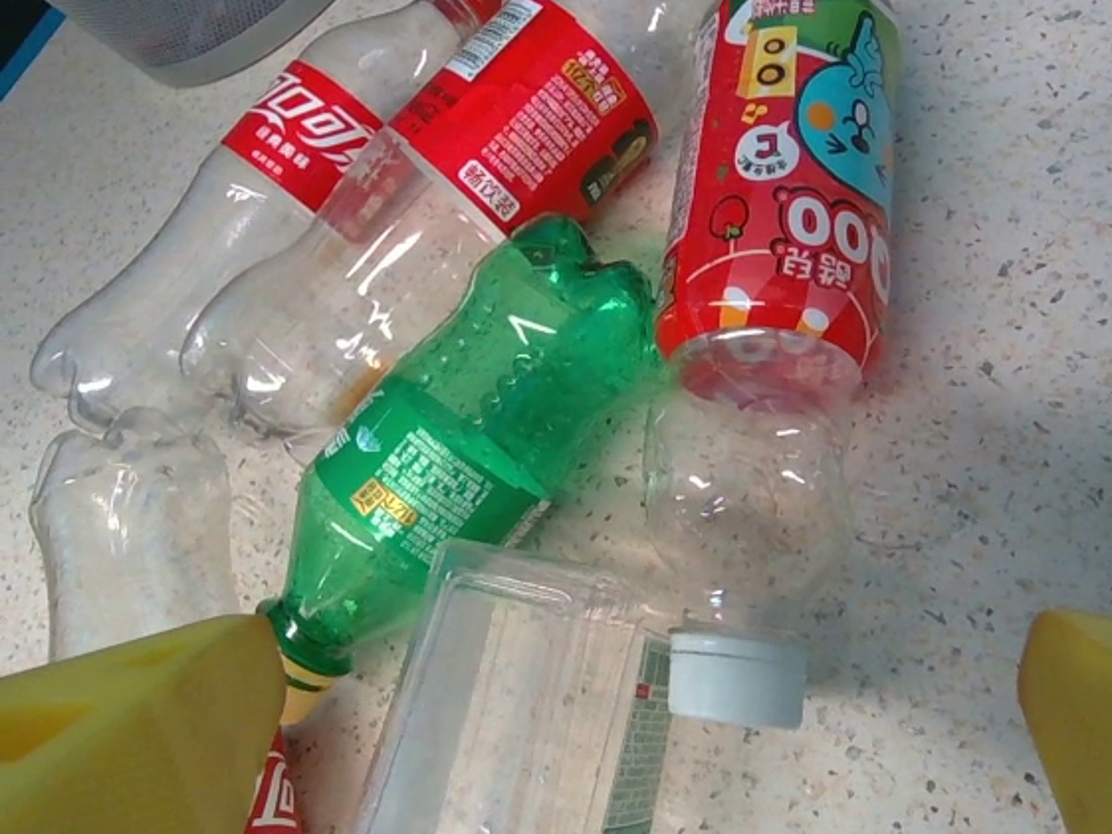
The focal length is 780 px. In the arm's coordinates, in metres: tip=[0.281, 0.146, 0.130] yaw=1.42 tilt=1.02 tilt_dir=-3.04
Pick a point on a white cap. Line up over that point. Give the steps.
White cap: at (738, 676)
Where the gripper would land: (797, 715)
Gap right in the picture ≈ -0.010 m
Gap up in the picture ≈ 0.008 m
Picture right, in the arm's axes = (cos(yaw), sin(yaw)) = (cos(1.42), sin(1.42)) = (0.150, 0.989)
Picture up, in the arm's axes = (-sin(yaw), cos(yaw)) = (-0.989, 0.150)
Move = gap right × picture right + gap up × picture up = -0.010 × (0.150, 0.989) + 0.008 × (-0.989, 0.150) = (-0.009, -0.009) m
New position = tip + move = (0.281, 0.146) + (-0.009, -0.009) = (0.272, 0.137) m
Distance to move = √((-0.009)² + (-0.009)²) = 0.013 m
Lined up already (within 0.02 m)? 0.013 < 0.02, so yes
